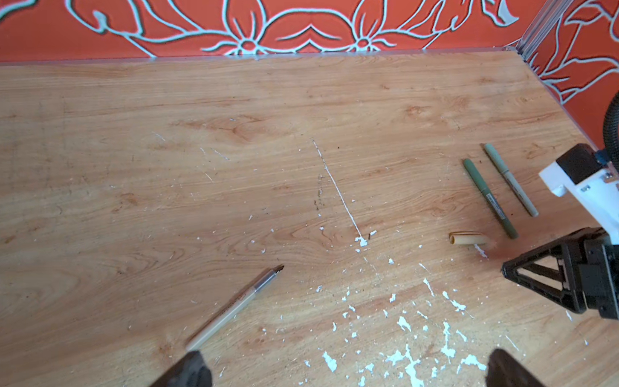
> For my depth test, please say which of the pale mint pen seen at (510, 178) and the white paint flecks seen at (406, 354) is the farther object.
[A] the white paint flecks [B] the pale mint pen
B
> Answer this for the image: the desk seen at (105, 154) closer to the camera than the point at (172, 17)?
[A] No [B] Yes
B
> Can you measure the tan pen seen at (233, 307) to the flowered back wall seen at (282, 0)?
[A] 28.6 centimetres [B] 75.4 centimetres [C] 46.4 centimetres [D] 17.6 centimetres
C
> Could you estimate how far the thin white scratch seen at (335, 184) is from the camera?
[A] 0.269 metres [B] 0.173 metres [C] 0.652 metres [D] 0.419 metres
D
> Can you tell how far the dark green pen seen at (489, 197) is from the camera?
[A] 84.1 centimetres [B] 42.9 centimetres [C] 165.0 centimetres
B
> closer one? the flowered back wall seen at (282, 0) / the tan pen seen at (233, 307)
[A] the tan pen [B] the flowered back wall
A
